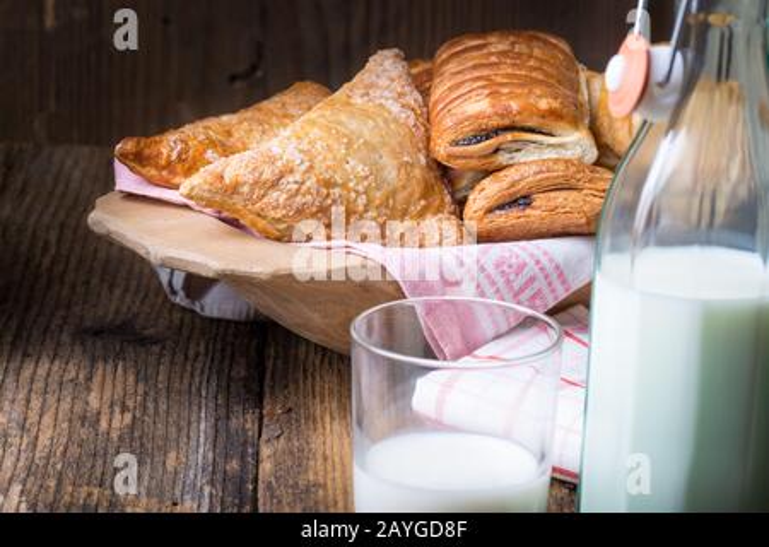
The true length of the white milk at column 448, row 476, not its pixel size, is 76 mm.
The chocolate danish pastry at column 508, row 101 is roughly 80 mm across.
The breadth of the glass of milk at column 453, row 405 is about 82 mm.
